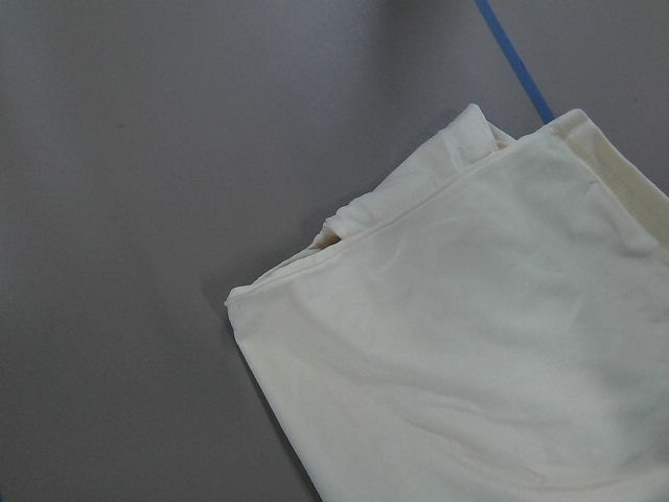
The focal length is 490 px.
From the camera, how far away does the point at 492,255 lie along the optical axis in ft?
1.02

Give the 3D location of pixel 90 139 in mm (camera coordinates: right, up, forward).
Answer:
(-156, 73, 309)

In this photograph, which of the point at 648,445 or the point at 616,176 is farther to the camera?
the point at 616,176

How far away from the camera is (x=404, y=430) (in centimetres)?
27.5

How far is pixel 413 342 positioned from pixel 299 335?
6.8cm

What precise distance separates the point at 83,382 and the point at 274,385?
10.5 centimetres

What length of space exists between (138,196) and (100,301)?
68 mm

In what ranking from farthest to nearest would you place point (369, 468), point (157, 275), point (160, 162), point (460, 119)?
point (460, 119) > point (160, 162) > point (157, 275) > point (369, 468)

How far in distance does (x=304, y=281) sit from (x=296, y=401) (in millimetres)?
67

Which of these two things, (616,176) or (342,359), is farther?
(616,176)

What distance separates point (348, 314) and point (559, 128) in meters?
0.20

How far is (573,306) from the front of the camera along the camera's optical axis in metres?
0.31

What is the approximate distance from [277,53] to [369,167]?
10.6 centimetres

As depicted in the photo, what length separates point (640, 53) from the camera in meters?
0.37

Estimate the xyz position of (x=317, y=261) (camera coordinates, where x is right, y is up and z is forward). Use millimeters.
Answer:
(-10, -5, 286)

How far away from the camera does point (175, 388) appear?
0.892 feet

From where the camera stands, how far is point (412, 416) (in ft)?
0.91

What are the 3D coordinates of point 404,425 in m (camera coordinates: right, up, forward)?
(0.039, -0.097, 0.276)

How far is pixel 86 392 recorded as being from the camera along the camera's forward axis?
267mm

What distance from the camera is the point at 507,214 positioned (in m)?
0.32

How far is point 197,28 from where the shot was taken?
34.1 centimetres

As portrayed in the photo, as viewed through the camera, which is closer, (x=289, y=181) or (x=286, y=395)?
(x=286, y=395)

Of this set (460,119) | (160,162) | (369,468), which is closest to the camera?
(369,468)
